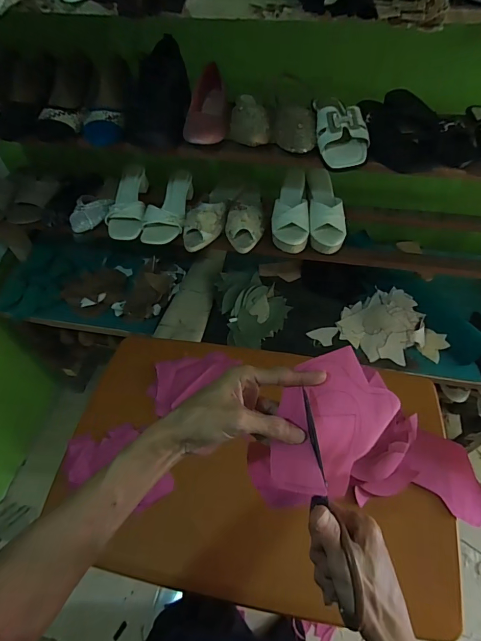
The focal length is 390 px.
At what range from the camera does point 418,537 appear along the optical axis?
673 mm

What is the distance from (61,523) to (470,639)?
52.97 inches

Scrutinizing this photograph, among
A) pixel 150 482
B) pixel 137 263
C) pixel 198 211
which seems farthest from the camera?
pixel 137 263

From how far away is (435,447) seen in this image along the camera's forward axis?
75.8 centimetres

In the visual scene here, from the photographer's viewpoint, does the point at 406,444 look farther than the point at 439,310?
No

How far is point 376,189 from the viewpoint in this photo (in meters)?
1.10

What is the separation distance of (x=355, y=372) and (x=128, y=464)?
243 mm

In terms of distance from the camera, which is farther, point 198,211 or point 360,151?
point 198,211

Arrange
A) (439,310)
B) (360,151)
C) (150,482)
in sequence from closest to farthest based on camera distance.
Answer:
(150,482)
(360,151)
(439,310)

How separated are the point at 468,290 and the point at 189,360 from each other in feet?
2.55

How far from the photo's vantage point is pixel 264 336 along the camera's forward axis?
3.351 feet

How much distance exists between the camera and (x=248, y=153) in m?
0.73

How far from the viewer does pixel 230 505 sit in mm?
722

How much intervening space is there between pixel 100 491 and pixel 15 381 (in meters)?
1.07

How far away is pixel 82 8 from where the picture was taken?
0.57m

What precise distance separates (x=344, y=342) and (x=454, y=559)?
0.51 metres

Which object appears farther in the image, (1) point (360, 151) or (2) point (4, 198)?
(2) point (4, 198)

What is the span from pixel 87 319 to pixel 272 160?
670 mm

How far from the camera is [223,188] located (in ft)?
3.30

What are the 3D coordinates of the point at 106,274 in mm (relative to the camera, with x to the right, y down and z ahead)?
(-400, -138, 1161)

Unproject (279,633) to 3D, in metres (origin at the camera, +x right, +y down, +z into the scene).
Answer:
(0.114, 0.915, 1.135)

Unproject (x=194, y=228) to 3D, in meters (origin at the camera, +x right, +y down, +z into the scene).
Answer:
(-0.103, -0.207, 0.874)

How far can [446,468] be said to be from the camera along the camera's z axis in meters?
0.74
